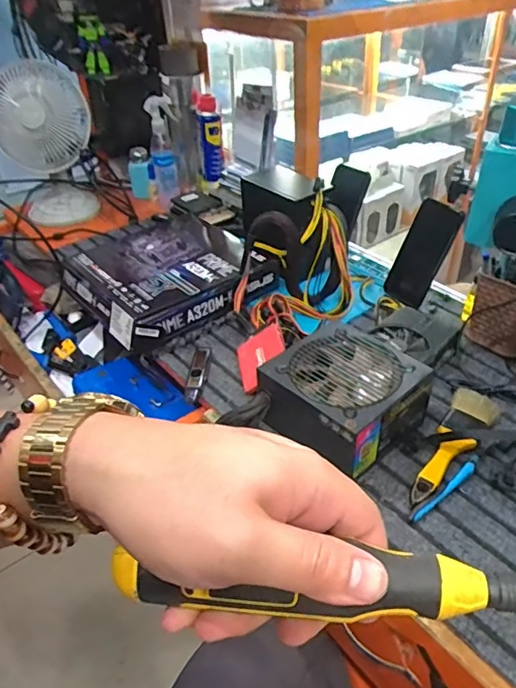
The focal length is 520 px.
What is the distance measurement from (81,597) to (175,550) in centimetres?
129.1

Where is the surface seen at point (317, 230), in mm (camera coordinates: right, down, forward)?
(92, -175, 825)

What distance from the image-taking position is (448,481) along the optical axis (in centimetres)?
56.3

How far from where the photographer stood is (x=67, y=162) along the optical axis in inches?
46.92

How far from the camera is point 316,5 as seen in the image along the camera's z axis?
1.051 metres

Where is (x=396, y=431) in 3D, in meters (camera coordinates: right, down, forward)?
(0.160, 0.101, 0.594)

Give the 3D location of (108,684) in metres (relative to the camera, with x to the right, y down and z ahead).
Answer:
(-0.335, 0.760, 1.128)

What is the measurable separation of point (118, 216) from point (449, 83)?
1.300 metres

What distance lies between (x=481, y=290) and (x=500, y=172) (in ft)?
0.727

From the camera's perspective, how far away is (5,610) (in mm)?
1277

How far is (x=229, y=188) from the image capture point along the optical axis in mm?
1151

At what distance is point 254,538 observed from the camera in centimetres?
18.8

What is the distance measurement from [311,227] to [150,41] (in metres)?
0.719

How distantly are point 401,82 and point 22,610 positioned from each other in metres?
2.128

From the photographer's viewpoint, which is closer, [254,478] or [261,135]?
[254,478]

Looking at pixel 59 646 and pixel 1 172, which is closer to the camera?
pixel 59 646

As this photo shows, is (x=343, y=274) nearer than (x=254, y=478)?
No

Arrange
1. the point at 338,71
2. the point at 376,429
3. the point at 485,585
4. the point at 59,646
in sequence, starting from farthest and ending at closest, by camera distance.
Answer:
the point at 338,71 > the point at 59,646 > the point at 376,429 > the point at 485,585

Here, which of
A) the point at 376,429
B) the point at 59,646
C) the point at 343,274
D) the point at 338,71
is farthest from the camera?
the point at 338,71

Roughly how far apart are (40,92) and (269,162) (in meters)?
0.496

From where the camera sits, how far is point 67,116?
1.214 meters

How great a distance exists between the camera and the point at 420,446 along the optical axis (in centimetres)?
61.1

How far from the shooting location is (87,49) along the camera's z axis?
1.199 m
